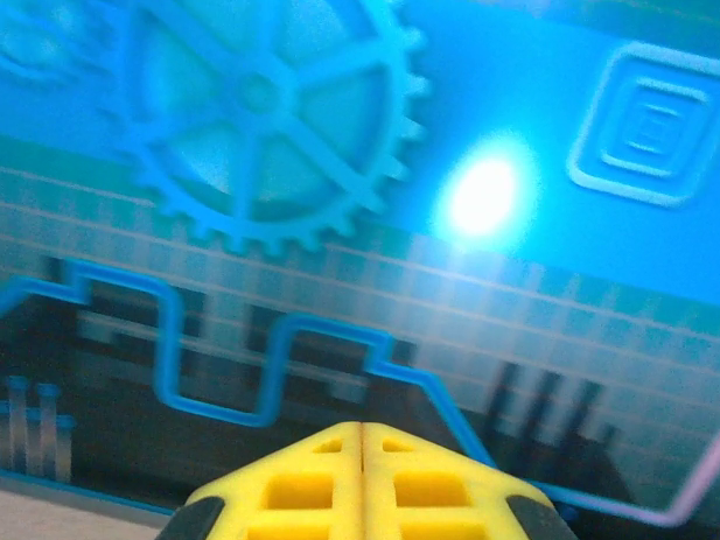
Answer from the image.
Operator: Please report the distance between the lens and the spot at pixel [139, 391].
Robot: approximately 50.2 centimetres
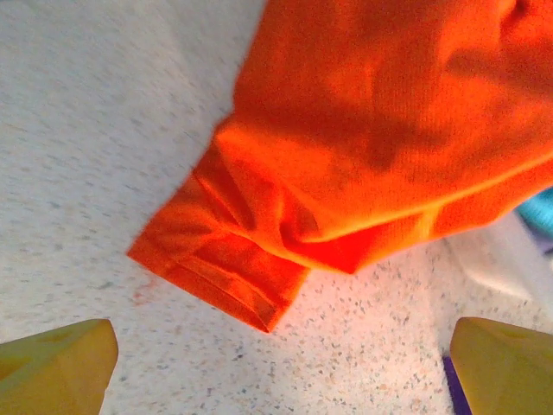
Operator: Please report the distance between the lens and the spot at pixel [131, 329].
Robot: approximately 22.1 centimetres
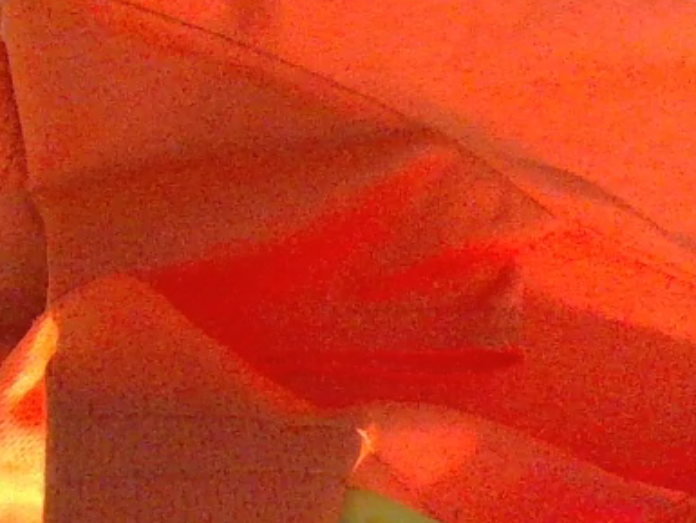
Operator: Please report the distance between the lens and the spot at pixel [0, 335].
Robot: approximately 17.7 centimetres
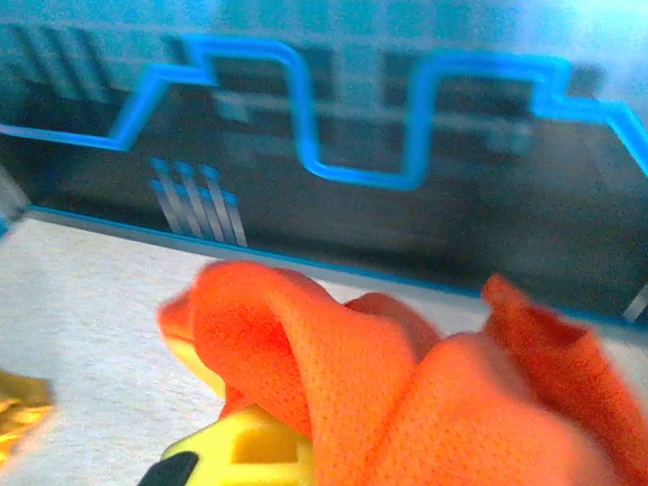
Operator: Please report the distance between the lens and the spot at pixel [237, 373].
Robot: approximately 8.1 centimetres
